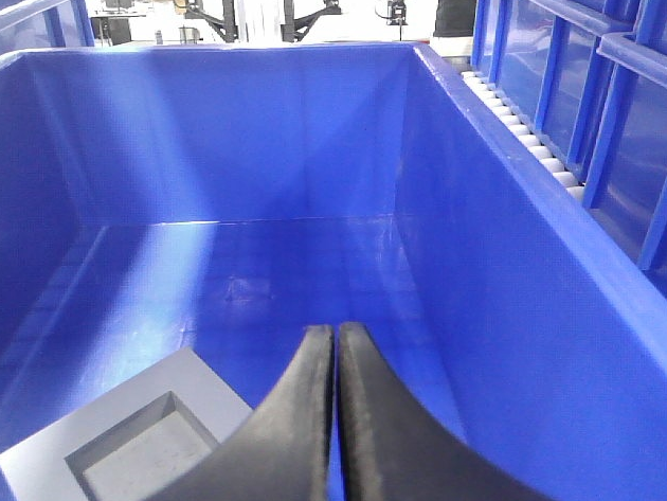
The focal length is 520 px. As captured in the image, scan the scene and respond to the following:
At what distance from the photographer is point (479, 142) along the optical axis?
0.928ft

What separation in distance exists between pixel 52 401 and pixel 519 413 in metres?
0.280

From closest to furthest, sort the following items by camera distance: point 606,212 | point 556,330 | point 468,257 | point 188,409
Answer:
point 556,330, point 188,409, point 468,257, point 606,212

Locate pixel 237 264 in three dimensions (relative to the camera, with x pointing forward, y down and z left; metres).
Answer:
(0.464, 0.012, 0.084)

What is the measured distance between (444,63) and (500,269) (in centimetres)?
20.7

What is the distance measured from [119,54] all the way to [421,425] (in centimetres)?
44.2

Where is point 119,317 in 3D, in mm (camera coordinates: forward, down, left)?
(407, 51, 163)

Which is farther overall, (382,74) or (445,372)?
(382,74)

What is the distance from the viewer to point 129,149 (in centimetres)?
47.6

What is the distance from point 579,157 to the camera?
0.583 m

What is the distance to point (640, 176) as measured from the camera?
434 millimetres

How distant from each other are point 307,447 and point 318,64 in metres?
0.415

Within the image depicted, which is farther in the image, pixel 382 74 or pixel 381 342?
pixel 382 74

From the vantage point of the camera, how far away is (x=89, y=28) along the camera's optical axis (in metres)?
0.833

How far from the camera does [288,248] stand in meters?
0.484

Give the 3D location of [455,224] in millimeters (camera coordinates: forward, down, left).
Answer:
(327, -16, -76)

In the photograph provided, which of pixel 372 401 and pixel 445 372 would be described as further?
pixel 445 372

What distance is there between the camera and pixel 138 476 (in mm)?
227

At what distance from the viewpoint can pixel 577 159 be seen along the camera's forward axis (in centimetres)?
58.7

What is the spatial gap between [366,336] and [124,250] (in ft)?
1.389

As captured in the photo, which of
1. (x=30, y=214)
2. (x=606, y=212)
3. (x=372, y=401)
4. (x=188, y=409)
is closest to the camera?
(x=372, y=401)

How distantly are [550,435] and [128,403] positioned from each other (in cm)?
18.1

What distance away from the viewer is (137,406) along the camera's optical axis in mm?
241
